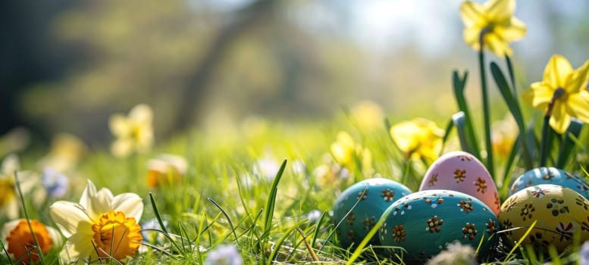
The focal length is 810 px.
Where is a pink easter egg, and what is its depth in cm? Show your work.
Pixel: (462, 178)
Edges: (431, 165), (498, 192)
Size in pixels = √((498 − 431)² + (192 − 165)²) = 72 px
Real size ≈ 4.0 cm
Distance from the camera = focal length × real size / size in pixels = 810 × 4.0 / 72 = 45.0 cm
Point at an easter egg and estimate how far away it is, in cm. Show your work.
Pixel: (437, 224)
Edges: (380, 229), (496, 221)
Size in pixels = √((496 − 380)² + (229 − 221)²) = 116 px
Real size ≈ 5.9 cm
Distance from the camera = focal length × real size / size in pixels = 810 × 5.9 / 116 = 41.2 cm
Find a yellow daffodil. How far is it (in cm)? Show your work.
Pixel: (132, 131)
Edges: (117, 156), (148, 106)
Size in pixels = √((148 − 117)² + (156 − 106)²) = 59 px
Real size ≈ 5.5 cm
Distance from the camera = focal length × real size / size in pixels = 810 × 5.5 / 59 = 75.5 cm
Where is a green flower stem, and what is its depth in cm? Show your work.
Pixel: (486, 109)
Edges: (483, 30), (490, 174)
Size in pixels = √((490 − 483)² + (174 − 30)²) = 144 px
Real size ≈ 9.1 cm
Distance from the camera = focal length × real size / size in pixels = 810 × 9.1 / 144 = 51.2 cm
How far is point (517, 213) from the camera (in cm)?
41.5
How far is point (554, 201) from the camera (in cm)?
40.8
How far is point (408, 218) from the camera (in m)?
0.412
